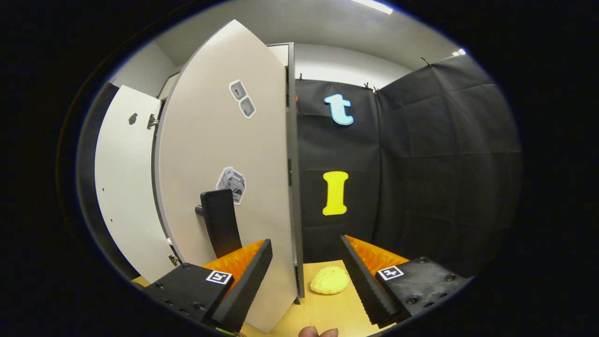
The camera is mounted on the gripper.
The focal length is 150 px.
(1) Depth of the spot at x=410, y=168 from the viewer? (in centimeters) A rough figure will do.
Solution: Around 73cm
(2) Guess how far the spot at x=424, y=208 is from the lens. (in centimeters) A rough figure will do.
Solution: Around 61cm
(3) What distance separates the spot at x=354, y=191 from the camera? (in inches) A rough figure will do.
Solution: Around 38in
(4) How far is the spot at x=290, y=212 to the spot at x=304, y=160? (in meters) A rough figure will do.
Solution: Around 0.64m
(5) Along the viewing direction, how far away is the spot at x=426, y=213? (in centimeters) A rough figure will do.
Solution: Around 59cm
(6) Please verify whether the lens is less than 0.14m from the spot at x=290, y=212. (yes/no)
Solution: No
